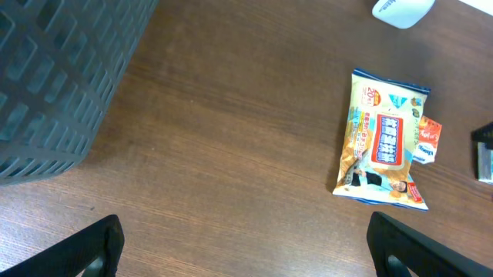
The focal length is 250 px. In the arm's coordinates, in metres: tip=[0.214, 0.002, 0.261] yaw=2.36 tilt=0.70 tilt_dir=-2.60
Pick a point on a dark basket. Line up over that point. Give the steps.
Dark basket: at (69, 38)
Going straight down, the gripper lands at: (205, 202)
Offset right in the image: about -0.117 m
Offset up in the image: about 0.125 m
Image right, in the arm's axes = (cos(yaw), sin(yaw)) = (cos(2.36), sin(2.36)) = (-0.710, 0.704)
Image up, in the arm's axes = (-sin(yaw), cos(yaw)) = (-0.704, -0.710)
Move = offset right * image right + offset up * image up = -0.117 * (-0.710, 0.704) + 0.125 * (-0.704, -0.710) = (-0.005, -0.171) m
Target = tip + move = (0.214, 0.002) + (-0.005, -0.171) = (0.209, -0.169) m
Length of the move = sqrt((-0.005)^2 + (-0.171)^2) = 0.171 m
Lined up before moving (within 0.02 m)? 0.171 >= 0.02, so no
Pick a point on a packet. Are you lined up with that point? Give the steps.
Packet: at (375, 181)
Going straight down, the gripper lands at: (205, 202)
Offset right in the image: about 0.253 m
Offset up in the image: about 0.033 m
Image right, in the arm's axes = (cos(yaw), sin(yaw)) = (cos(2.36), sin(2.36)) = (-0.710, 0.704)
Image up, in the arm's axes = (-sin(yaw), cos(yaw)) = (-0.704, -0.710)
Move = offset right * image right + offset up * image up = 0.253 * (-0.710, 0.704) + 0.033 * (-0.704, -0.710) = (-0.203, 0.155) m
Target = tip + move = (0.214, 0.002) + (-0.203, 0.155) = (0.011, 0.157) m
Length of the move = sqrt((-0.203)^2 + 0.155^2) = 0.255 m
Lined up (within 0.02 m)? 0.255 >= 0.02, so no
